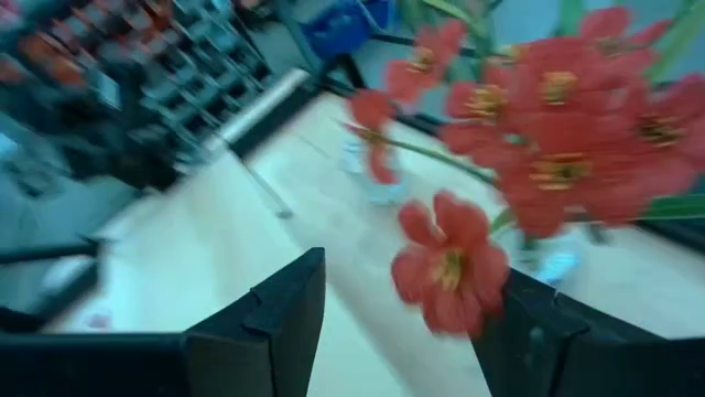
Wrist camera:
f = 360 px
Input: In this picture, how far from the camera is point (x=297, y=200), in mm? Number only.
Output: 576
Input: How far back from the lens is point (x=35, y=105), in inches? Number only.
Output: 17.6
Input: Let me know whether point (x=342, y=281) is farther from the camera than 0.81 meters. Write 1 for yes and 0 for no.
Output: 0
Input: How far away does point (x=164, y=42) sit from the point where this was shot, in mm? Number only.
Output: 2112
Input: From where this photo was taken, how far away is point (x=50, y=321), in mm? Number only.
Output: 679
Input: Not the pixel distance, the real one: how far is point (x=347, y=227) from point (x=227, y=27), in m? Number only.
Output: 2.172
